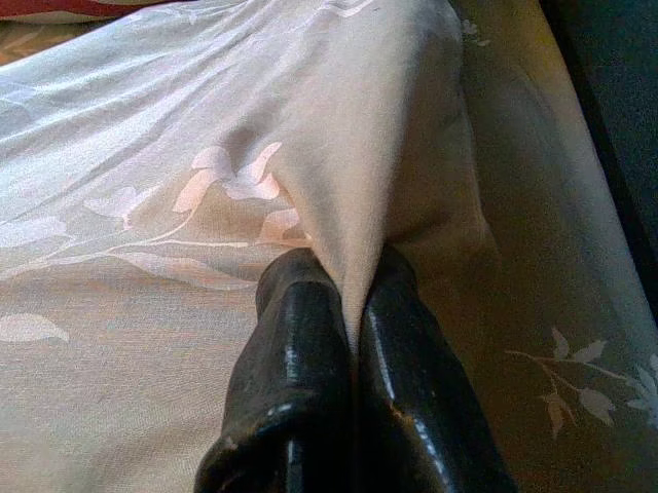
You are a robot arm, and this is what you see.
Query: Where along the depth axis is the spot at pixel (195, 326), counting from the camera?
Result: 10.9 cm
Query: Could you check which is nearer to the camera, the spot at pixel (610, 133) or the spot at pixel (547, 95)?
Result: the spot at pixel (610, 133)
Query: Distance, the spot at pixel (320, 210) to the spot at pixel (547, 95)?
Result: 41.0 cm
